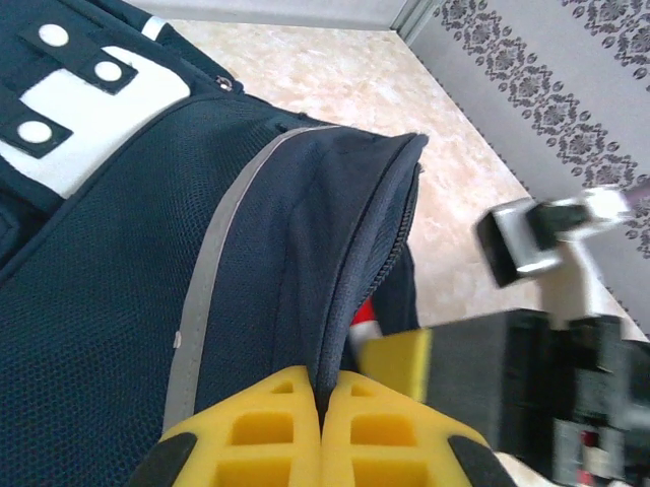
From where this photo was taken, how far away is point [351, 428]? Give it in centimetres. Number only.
6.9
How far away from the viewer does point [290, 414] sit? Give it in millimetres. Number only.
71
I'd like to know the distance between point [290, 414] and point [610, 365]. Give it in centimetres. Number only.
14.3
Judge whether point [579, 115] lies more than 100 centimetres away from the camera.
no
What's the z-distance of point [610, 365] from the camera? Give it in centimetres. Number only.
15.2
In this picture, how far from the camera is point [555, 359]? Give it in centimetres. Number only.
16.6
